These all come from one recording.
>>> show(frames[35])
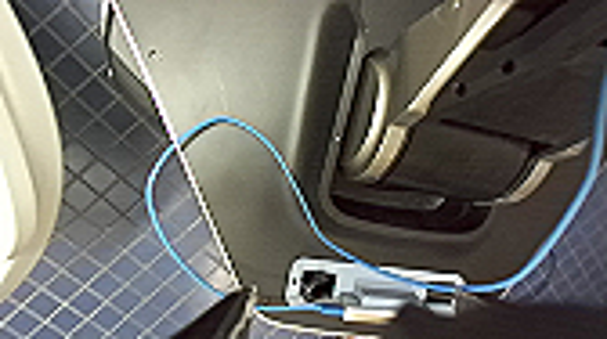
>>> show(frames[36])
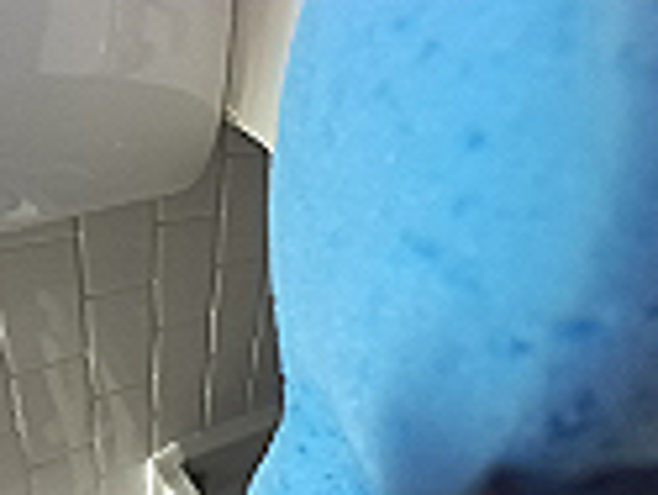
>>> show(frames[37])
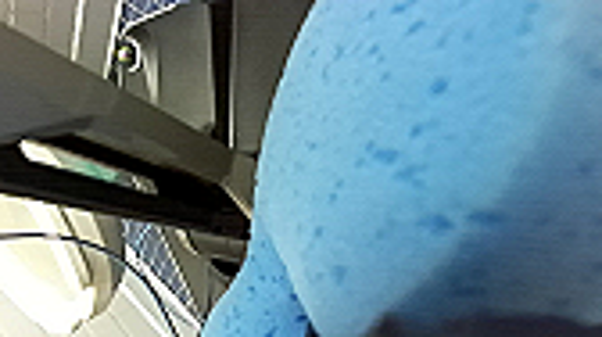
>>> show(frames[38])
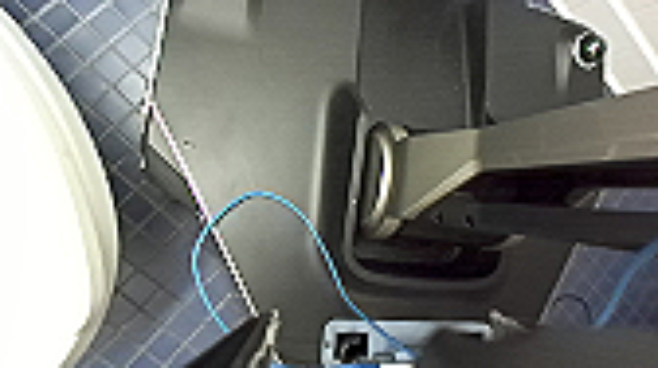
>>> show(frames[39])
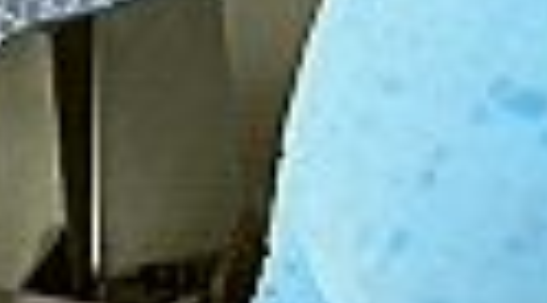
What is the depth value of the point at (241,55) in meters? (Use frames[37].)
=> Around 0.483 m.
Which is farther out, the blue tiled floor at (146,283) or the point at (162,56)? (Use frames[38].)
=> The blue tiled floor at (146,283) is deeper.
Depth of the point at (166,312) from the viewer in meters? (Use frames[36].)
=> I'd estimate 0.634 m.
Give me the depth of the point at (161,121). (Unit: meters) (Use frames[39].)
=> Its depth is about 0.510 m.
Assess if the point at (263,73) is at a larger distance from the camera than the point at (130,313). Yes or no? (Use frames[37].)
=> No
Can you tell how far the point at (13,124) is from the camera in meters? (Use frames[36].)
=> 0.275 m or so.
